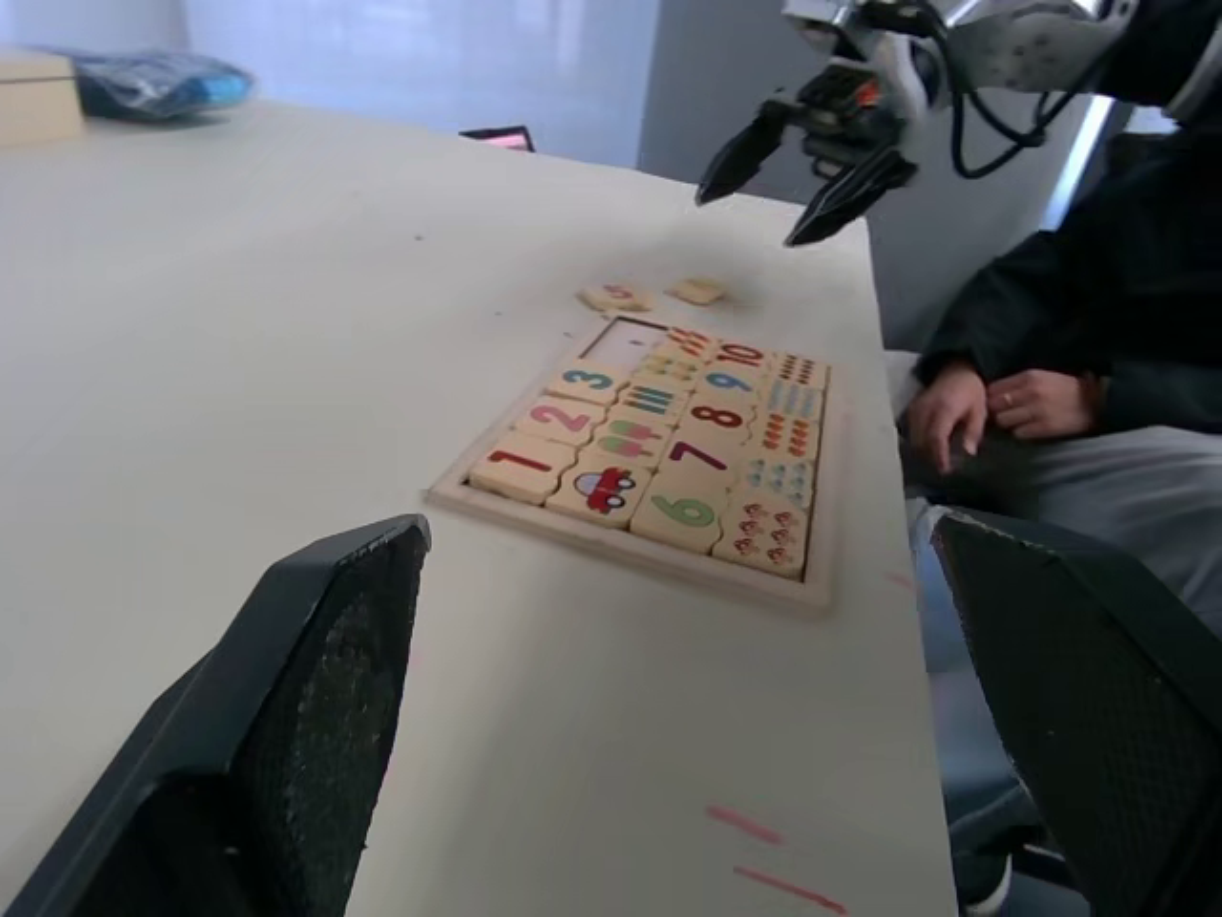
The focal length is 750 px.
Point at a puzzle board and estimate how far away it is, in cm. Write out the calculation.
Pixel: (673, 449)
Edge pixels: (514, 403), (836, 495)
Apparent span = √((836 − 514)² + (495 − 403)²) = 335 px
Actual span ≈ 12.9 cm
Depth = focal length × actual span ÷ apparent span = 750 × 12.9 ÷ 335 = 28.9 cm
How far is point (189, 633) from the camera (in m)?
0.18
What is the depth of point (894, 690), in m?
0.20
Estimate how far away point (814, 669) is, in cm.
20.3
